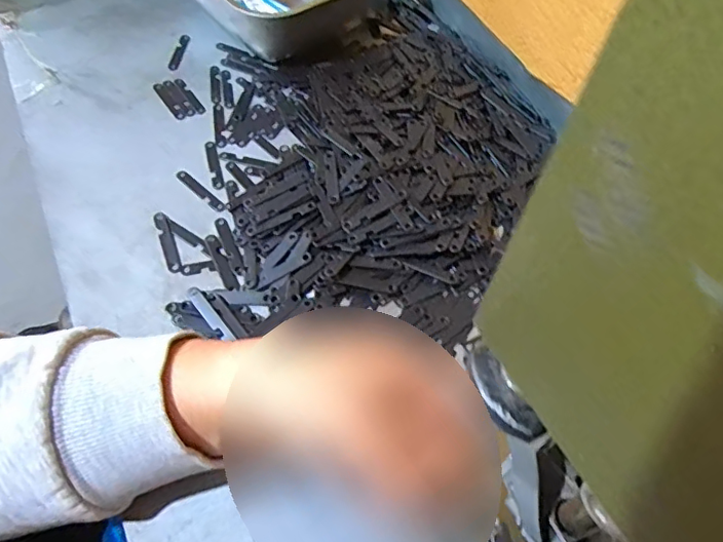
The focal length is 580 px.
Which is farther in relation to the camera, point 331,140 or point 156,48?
point 156,48

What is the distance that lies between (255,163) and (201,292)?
122mm

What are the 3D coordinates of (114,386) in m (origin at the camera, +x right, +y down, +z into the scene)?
(-0.113, 0.052, 0.264)

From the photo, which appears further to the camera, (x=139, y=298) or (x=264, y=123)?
(x=264, y=123)

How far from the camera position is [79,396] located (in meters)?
0.264

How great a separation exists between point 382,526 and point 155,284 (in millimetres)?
207

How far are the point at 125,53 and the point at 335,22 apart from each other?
0.631 feet

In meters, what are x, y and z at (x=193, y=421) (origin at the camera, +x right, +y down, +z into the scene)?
(-0.077, 0.068, 0.263)

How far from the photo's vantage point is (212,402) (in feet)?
0.881

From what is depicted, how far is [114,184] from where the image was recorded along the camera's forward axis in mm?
428

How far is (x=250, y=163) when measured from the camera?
44.4 centimetres

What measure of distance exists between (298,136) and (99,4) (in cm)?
26.7

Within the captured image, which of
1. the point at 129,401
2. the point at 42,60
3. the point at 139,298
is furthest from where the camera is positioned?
the point at 42,60

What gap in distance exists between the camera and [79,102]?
1.579 feet

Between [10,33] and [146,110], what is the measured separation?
17.1 cm

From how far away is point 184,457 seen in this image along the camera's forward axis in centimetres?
26.7

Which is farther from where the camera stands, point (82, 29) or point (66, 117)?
point (82, 29)

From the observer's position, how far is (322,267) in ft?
1.265

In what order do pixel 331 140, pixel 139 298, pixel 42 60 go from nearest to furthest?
pixel 139 298
pixel 331 140
pixel 42 60

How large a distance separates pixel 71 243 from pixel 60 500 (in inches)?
7.37

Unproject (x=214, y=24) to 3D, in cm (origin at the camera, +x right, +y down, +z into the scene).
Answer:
(-14.2, -23.7, 53.4)

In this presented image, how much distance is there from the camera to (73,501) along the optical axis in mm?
267

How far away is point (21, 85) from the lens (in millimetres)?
476
